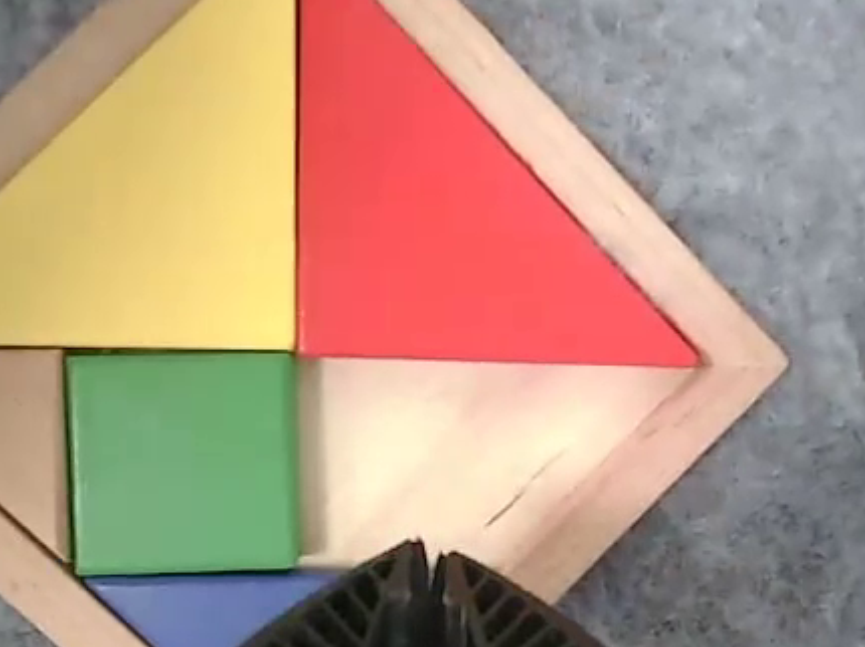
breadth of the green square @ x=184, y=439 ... 3.6 centimeters
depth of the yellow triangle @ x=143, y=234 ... 14.9 centimeters
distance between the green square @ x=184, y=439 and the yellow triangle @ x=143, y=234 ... 3.4 centimeters
